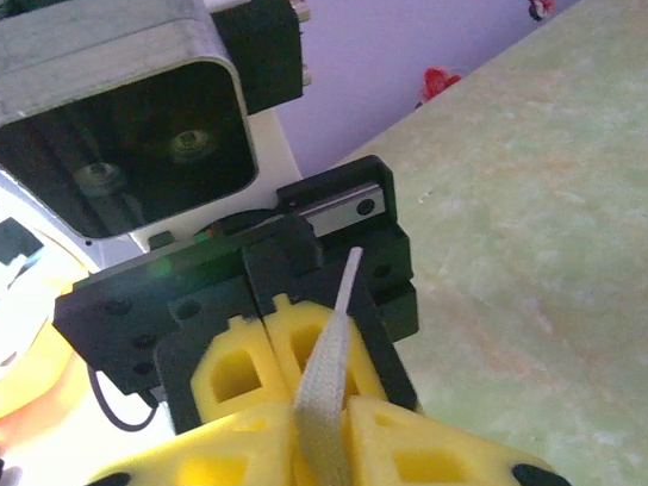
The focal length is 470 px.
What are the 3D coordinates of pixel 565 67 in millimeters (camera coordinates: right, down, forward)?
(266, -194, 512)

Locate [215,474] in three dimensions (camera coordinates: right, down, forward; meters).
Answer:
(-0.017, 0.036, 0.073)

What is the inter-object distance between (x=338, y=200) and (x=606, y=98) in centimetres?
42.0

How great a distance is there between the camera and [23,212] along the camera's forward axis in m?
0.370

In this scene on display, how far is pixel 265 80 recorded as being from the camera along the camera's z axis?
0.094 metres

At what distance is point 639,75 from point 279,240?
46.8 cm

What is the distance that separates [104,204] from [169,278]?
31mm

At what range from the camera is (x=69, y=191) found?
0.087 m

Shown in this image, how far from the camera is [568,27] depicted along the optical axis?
0.560m

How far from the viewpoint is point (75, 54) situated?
0.073 meters

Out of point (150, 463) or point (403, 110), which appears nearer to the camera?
point (150, 463)

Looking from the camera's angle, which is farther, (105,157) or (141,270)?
(141,270)

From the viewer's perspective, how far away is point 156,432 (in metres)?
0.457

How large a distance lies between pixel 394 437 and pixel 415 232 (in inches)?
15.92

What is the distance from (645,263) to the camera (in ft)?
1.029

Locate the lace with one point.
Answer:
(329, 346)

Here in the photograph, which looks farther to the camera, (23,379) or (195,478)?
(23,379)

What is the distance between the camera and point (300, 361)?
10.7 centimetres
